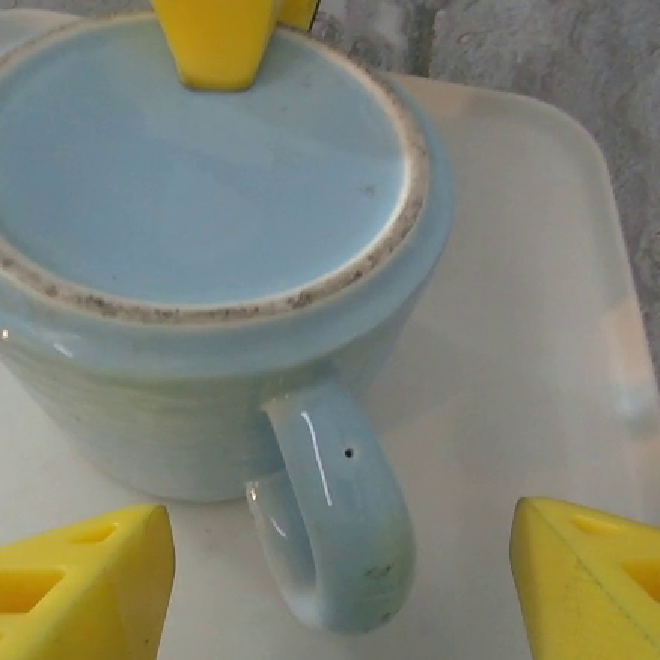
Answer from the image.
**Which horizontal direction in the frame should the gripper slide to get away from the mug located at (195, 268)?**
Right.

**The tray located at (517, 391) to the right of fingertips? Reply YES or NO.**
YES.

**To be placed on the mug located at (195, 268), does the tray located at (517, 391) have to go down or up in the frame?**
Up.

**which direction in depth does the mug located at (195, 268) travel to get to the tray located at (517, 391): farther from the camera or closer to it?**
Farther.

